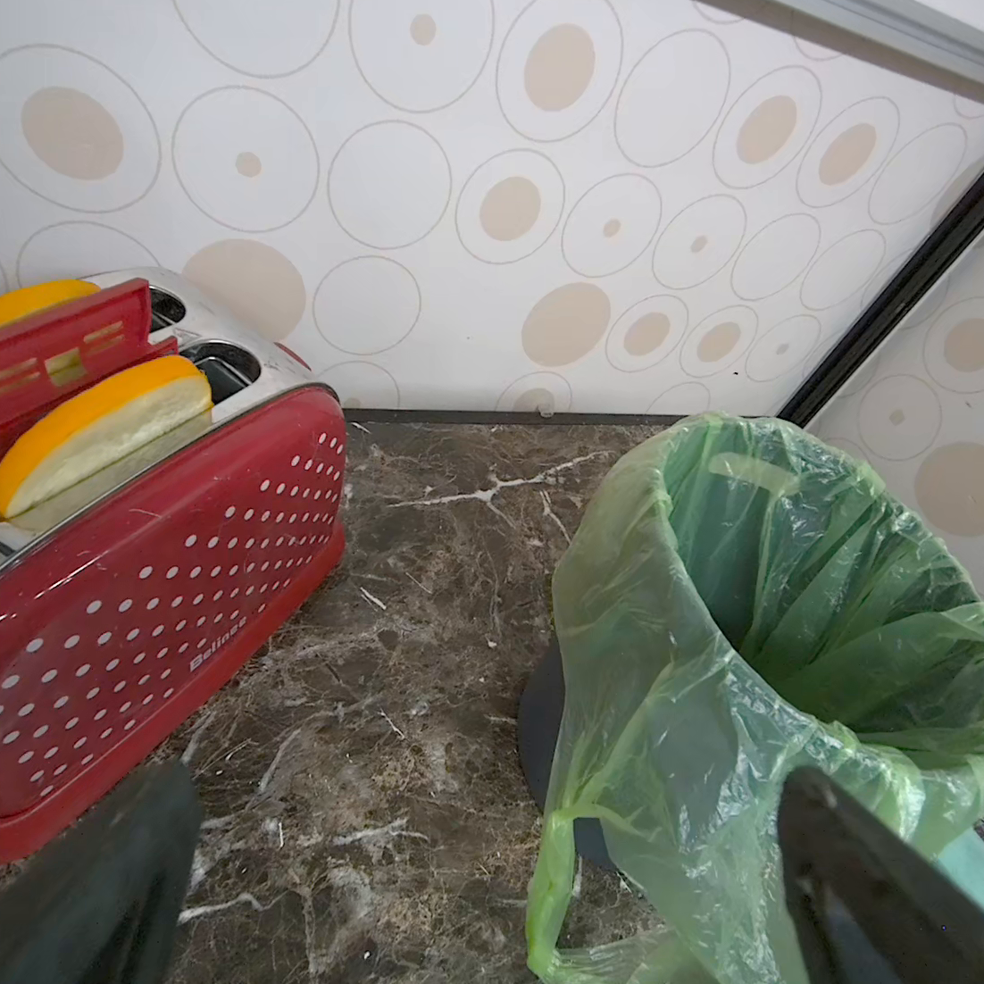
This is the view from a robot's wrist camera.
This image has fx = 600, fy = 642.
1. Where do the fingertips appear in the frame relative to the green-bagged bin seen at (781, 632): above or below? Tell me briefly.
The fingertips appear below the green-bagged bin seen at (781, 632) in the frame.
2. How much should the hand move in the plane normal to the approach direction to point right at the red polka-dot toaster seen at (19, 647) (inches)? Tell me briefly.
Shift 7.2 inches left and 3.2 inches down.
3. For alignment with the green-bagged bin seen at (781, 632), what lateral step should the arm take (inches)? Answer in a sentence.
The lateral shift required before the jaws line up with the green-bagged bin is 8.0 inches right.
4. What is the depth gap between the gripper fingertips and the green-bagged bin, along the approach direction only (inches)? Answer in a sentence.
Looking down the gripper's axis, the fingertips are behind the green-bagged bin by 9.8 inches.
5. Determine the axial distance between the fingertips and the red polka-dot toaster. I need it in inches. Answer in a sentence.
To be level with the red polka-dot toaster, the gripper must still advance 4.6 inches.
